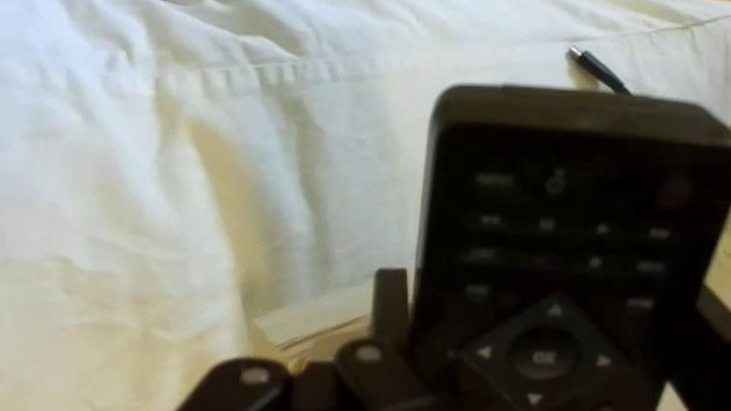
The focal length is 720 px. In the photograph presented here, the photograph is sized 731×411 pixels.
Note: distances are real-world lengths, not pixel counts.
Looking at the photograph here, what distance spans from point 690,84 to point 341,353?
36.4cm

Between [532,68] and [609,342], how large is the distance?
0.799 ft

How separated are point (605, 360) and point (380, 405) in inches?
2.28

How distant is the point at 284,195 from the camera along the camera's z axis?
0.901 ft

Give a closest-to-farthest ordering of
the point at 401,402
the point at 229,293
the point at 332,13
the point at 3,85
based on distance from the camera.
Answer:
the point at 401,402 < the point at 3,85 < the point at 229,293 < the point at 332,13

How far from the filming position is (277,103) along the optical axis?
28.3 cm

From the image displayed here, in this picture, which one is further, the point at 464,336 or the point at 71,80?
the point at 71,80

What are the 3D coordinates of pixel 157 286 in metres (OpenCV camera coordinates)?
(-0.071, 0.028, 0.253)

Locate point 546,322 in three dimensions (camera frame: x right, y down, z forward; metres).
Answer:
(0.035, 0.022, 0.137)

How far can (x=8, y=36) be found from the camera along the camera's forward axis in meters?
0.252

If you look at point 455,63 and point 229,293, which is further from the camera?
point 455,63

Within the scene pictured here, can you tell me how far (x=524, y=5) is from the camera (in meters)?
0.376

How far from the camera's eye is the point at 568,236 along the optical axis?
0.130m

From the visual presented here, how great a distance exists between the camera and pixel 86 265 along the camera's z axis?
0.789 feet

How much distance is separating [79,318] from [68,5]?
11.9cm

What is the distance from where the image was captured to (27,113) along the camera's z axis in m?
0.242

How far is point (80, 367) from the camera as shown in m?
0.239

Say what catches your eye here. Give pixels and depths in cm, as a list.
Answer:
- book (321,326): 25.5 cm
- black remote (577,199): 12.7 cm
- plump white pillow (14,149): 23.6 cm
- black plug (601,70): 37.9 cm
